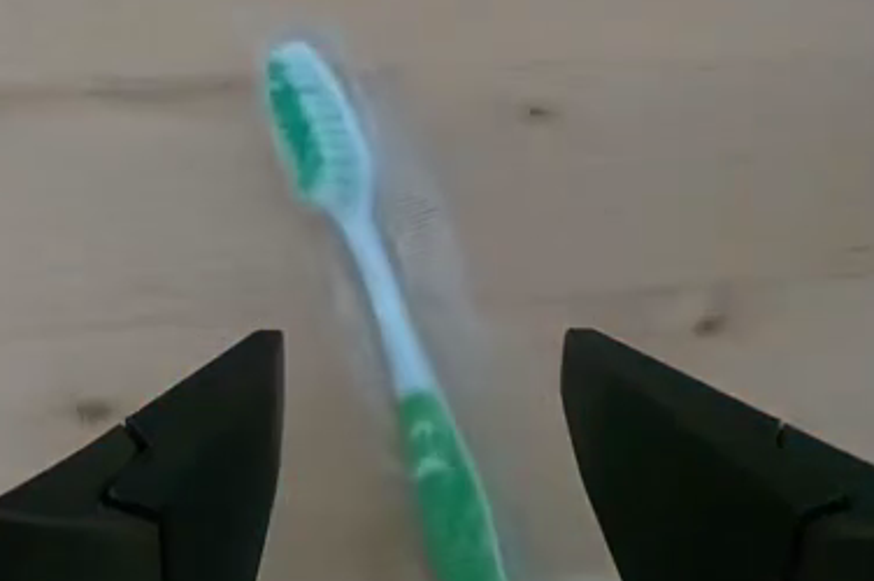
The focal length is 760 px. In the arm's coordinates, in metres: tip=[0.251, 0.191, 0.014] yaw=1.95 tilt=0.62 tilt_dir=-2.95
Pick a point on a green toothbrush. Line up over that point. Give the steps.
Green toothbrush: at (380, 300)
Spot straight below the gripper: (391, 367)
Offset right in the image ≈ -0.002 m
Offset up in the image ≈ 0.012 m
Image right, in the arm's axes = (cos(yaw), sin(yaw)) = (cos(1.95), sin(1.95)) = (-0.370, 0.929)
Image up, in the arm's axes = (-sin(yaw), cos(yaw)) = (-0.929, -0.370)
Move = offset right * image right + offset up * image up = -0.002 * (-0.370, 0.929) + 0.012 * (-0.929, -0.370) = (-0.010, -0.006) m
Goal = tip + move = (0.251, 0.191) + (-0.010, -0.006) = (0.241, 0.185) m
Length of the move = sqrt((-0.010)^2 + (-0.006)^2) = 0.012 m
Already lined up (within 0.02 m)? 0.012 < 0.02, so yes
